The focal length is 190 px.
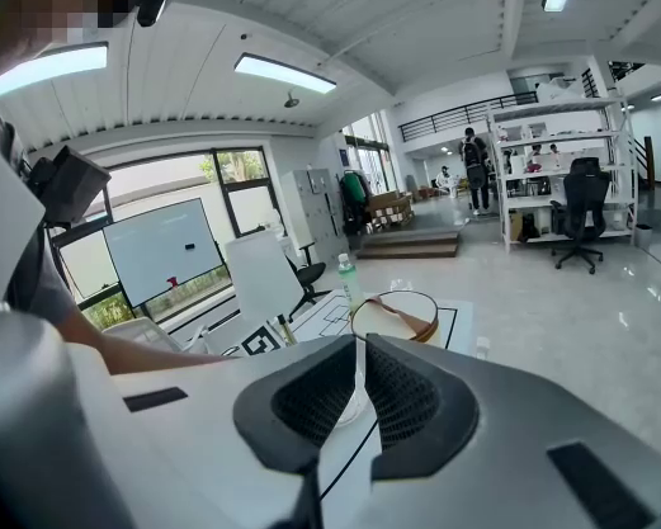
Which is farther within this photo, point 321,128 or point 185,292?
point 321,128

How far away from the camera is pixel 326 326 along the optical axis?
672 mm

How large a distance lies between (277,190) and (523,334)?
3.83 m

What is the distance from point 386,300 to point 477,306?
169.1 cm

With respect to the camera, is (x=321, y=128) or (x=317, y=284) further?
(x=321, y=128)

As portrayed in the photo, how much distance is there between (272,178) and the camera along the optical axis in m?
3.27

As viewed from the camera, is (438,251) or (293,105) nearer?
(293,105)

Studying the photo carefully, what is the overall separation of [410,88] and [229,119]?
2877 millimetres

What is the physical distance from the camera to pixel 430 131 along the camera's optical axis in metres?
4.97

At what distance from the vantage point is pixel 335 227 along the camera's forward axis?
3642 mm

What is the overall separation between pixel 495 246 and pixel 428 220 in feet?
5.31

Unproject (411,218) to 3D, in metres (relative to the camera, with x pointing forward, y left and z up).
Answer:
(4.127, -1.895, 1.055)

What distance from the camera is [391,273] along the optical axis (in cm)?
260.2

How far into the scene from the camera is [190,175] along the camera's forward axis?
2387 mm

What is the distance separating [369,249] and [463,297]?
6.791 feet

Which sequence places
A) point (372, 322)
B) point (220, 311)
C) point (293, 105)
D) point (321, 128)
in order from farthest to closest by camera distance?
point (321, 128), point (220, 311), point (293, 105), point (372, 322)

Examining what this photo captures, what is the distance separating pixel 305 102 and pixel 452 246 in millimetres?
3207

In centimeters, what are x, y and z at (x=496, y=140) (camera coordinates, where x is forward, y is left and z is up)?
(144.6, -191.6, 142.2)

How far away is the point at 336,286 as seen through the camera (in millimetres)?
2709

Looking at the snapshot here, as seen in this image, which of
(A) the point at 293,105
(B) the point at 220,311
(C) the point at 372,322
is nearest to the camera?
(C) the point at 372,322

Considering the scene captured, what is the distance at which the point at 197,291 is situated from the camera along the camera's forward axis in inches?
107.09

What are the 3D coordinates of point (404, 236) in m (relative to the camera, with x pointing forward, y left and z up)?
(3.236, -1.316, 0.489)

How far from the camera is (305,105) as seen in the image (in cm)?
253.7
